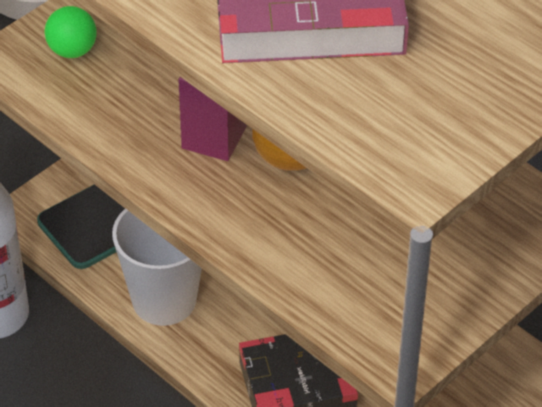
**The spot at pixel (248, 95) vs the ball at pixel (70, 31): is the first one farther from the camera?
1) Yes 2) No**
2) No

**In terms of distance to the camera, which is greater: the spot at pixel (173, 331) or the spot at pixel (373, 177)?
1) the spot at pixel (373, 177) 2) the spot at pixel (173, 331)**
2) the spot at pixel (173, 331)

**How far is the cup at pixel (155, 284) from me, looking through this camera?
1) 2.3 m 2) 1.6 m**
2) 1.6 m

